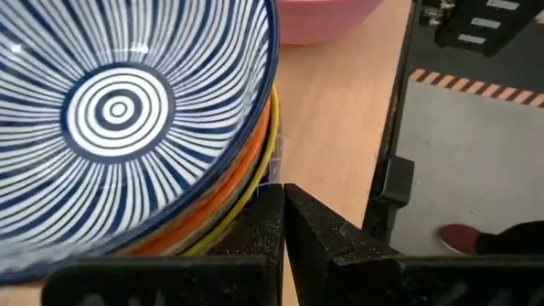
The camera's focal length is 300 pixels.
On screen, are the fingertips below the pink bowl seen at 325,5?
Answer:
Yes.
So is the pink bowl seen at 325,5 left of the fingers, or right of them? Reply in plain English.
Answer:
To grasp the pink bowl seen at 325,5, the jaws have to slide right.
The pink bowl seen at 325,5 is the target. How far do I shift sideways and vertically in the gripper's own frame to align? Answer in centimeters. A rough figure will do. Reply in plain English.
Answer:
Aligning the claw with the pink bowl seen at 325,5 in the gripper's frame takes 3 cm right and 7 cm up.
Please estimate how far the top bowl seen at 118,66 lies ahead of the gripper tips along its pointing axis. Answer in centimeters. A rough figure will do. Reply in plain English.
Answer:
Measured along the approach axis, the fingertips are short of the top bowl seen at 118,66 by 7 cm.
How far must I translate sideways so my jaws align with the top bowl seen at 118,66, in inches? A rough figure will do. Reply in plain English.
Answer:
Relative to the jaws, the side-to-side position of the top bowl seen at 118,66 is 3 in left.
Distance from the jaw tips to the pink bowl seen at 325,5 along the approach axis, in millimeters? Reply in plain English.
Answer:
Projected onto the approach axis, the distance from the fingertips to the pink bowl seen at 325,5 comes to 77 mm.
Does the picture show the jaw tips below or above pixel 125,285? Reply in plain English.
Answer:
In the picture, the jaw tips are above pixel 125,285.
